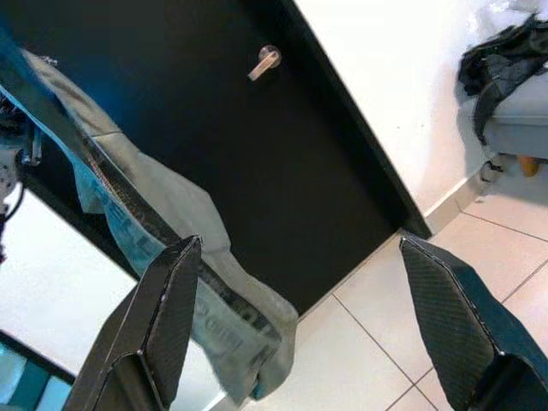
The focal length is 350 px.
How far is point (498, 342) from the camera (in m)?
0.069
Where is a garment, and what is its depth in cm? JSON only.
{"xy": [495, 68], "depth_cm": 101.9}
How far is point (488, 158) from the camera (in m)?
1.239
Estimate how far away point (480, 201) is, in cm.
122.3
